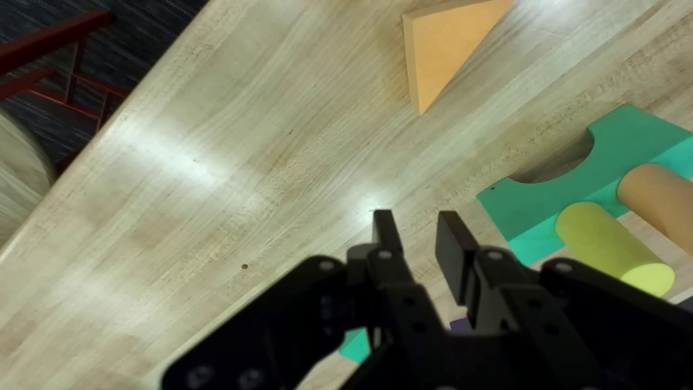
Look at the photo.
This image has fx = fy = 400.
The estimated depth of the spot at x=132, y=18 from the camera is 1130 millimetres.
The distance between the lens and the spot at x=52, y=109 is 1239 millimetres.
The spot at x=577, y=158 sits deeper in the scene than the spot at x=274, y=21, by 75 millimetres.
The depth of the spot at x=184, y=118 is 332 millimetres.
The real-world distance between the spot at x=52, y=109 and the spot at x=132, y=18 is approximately 403 millimetres.
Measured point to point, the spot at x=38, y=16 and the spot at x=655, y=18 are 1409 millimetres apart.
